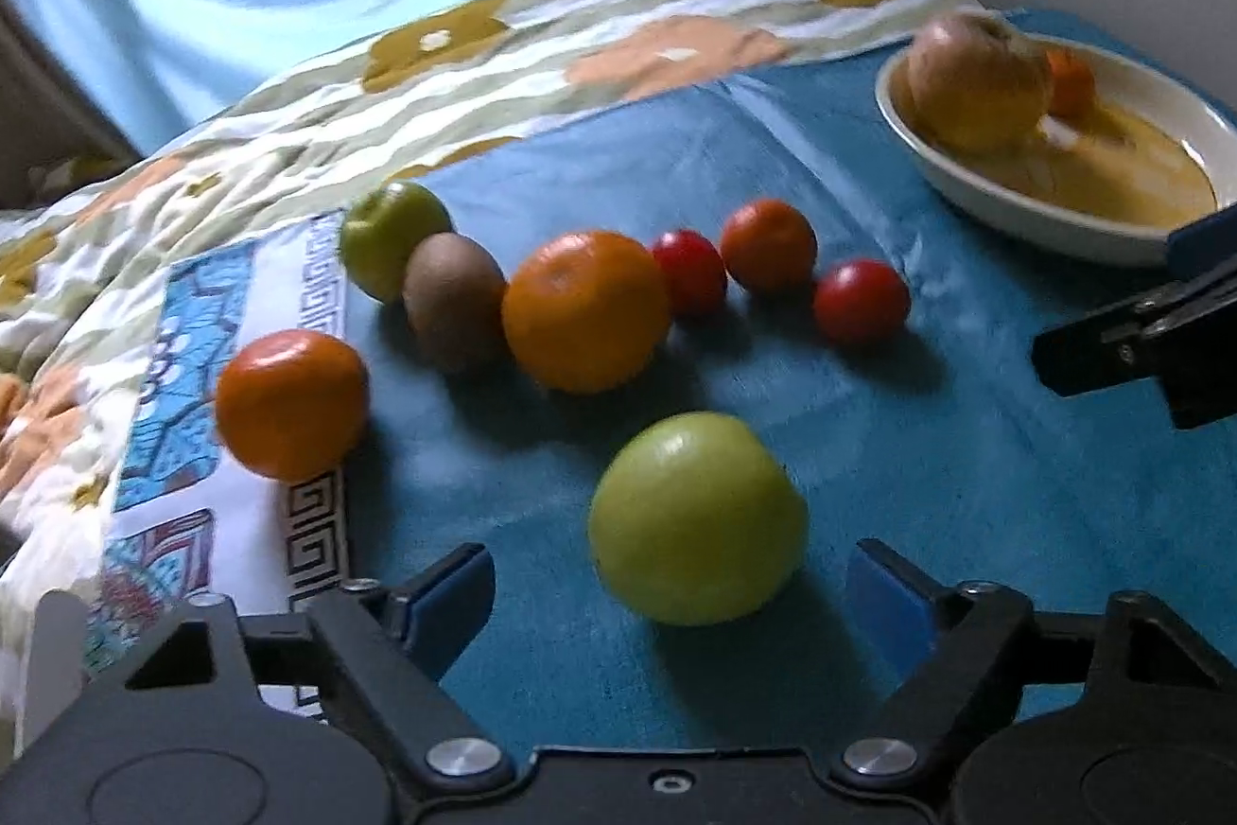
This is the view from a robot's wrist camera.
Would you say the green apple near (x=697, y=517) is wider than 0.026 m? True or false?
true

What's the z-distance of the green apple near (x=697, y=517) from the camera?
0.160 m

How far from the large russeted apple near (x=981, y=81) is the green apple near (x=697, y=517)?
0.237 m

